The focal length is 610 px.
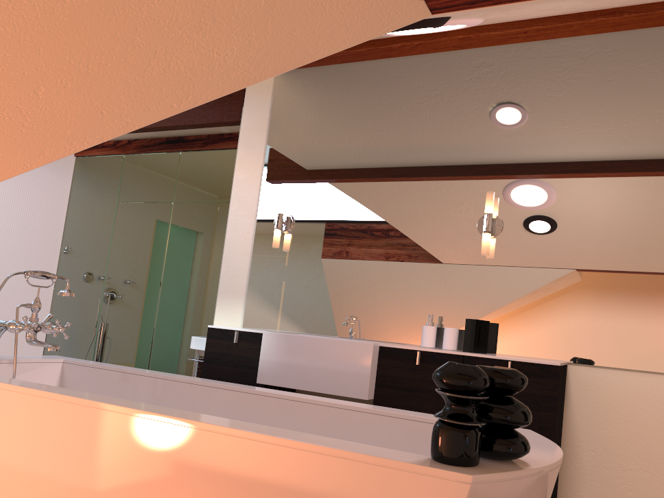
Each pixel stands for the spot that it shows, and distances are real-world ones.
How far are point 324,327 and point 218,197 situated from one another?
2260 millimetres

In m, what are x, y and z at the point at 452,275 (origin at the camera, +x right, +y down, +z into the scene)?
(0.64, 0.14, 3.22)

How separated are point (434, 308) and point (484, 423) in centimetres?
201

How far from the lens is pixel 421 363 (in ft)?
9.31

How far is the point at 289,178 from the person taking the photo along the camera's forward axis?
3779 mm

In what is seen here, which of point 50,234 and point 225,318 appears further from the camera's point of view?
point 50,234

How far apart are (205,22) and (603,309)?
2.45 m

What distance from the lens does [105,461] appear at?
154cm

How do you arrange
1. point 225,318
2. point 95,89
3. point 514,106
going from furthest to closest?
1. point 225,318
2. point 514,106
3. point 95,89

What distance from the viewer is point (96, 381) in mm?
2524

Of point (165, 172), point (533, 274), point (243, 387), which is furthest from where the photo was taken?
point (165, 172)

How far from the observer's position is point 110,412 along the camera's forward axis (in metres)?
1.55

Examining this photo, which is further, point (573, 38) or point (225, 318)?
point (225, 318)

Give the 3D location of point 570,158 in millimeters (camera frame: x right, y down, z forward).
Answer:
(1195, -454, 3084)

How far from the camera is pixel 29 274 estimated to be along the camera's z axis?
229 centimetres

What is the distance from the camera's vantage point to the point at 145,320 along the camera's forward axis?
542 centimetres

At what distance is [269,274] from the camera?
3.71m

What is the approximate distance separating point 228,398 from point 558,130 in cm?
213

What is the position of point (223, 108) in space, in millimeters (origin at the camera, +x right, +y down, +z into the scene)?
(-733, -950, 4163)

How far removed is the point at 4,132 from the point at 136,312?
4605mm

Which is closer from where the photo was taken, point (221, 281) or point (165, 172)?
point (221, 281)

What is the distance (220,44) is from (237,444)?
86cm

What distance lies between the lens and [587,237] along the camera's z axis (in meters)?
2.97
